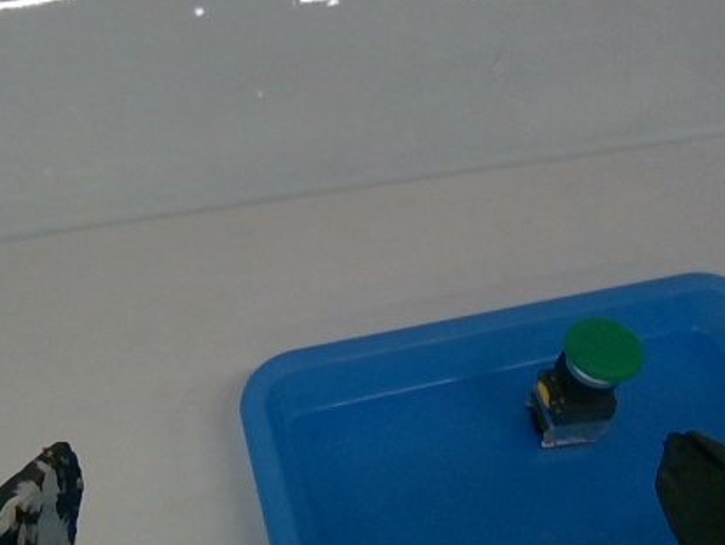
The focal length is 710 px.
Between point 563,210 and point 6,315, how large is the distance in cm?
39.5

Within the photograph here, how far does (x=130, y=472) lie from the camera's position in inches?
14.23

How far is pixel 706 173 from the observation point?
58.8 centimetres

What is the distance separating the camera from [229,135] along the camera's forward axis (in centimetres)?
49.8

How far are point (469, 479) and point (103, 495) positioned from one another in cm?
19.0

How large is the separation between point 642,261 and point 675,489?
0.434 meters

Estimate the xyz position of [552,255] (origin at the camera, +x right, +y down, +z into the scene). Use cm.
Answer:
(13.2, -1.0, 50.3)

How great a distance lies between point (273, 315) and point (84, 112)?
0.184 meters

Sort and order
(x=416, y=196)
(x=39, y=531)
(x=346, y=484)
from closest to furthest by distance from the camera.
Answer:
(x=39, y=531), (x=346, y=484), (x=416, y=196)

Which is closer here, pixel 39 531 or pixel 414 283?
pixel 39 531

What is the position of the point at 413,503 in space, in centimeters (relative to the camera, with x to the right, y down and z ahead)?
(2.6, 12.0, 36.1)

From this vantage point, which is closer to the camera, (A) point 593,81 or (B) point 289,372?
(B) point 289,372

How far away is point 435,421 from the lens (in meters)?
0.396

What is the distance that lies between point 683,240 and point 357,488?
0.314 m

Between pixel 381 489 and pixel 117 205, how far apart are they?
27.5 cm

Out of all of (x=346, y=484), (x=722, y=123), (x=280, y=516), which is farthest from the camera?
(x=722, y=123)

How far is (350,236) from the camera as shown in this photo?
503 millimetres

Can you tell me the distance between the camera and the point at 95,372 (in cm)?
40.4

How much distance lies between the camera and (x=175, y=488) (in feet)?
1.171

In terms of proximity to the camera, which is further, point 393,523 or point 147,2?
point 147,2

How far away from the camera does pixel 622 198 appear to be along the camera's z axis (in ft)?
1.828

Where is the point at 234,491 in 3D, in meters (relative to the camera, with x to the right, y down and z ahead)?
(-0.066, 0.114, 0.358)

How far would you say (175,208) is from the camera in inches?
20.01
